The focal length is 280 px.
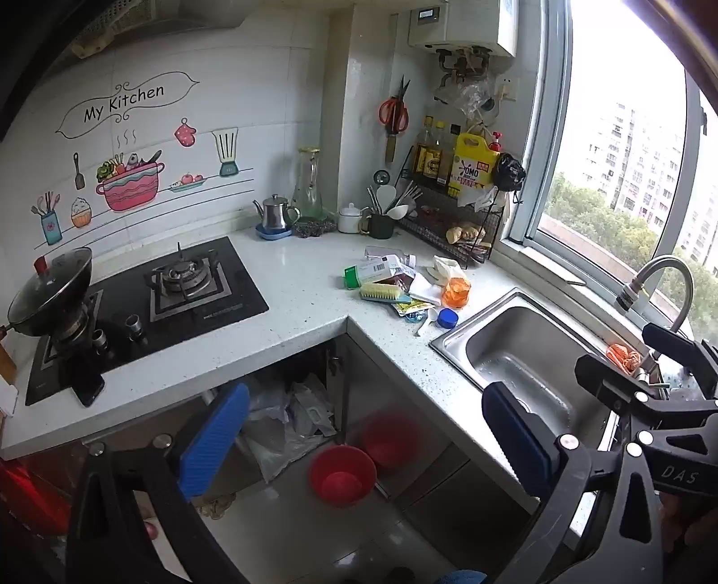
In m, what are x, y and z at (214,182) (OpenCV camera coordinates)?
(-0.455, -0.367, 0.694)

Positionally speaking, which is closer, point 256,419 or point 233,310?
point 233,310

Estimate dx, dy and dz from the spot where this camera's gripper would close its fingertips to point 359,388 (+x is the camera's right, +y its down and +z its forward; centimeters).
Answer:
(-0.8, 17.7, 52.0)

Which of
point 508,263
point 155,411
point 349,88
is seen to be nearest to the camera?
point 155,411

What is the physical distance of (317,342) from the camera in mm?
539

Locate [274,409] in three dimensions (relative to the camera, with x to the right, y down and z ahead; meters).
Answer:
(-0.264, 0.317, 0.743)

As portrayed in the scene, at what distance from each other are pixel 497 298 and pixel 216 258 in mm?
757

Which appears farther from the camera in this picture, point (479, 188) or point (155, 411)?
point (479, 188)

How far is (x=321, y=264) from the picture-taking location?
698mm

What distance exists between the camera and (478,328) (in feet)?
1.838

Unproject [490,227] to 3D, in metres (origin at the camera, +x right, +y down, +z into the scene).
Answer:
(0.400, -0.236, 0.772)

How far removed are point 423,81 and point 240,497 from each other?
1687 mm

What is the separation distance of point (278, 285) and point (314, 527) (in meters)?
0.916

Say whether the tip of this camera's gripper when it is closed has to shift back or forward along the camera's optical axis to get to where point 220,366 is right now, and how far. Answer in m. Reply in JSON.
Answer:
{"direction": "forward", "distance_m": 0.285}

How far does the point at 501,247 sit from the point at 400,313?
472 millimetres

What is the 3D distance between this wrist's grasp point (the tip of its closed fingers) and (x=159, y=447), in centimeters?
9.6

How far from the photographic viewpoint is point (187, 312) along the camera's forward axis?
493 mm

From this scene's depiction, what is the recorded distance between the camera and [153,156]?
0.520 m

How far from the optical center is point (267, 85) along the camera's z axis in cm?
59.8

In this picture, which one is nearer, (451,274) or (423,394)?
(423,394)

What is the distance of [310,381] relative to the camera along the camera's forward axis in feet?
2.895

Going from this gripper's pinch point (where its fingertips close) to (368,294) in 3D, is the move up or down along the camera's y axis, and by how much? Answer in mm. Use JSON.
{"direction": "up", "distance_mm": 51}

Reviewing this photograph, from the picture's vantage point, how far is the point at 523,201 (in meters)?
0.713

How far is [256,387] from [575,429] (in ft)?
2.950

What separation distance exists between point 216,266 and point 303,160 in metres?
0.409

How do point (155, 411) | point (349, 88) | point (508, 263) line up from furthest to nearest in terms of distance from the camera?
point (508, 263) > point (349, 88) > point (155, 411)

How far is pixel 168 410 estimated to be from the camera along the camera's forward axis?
42.3 centimetres
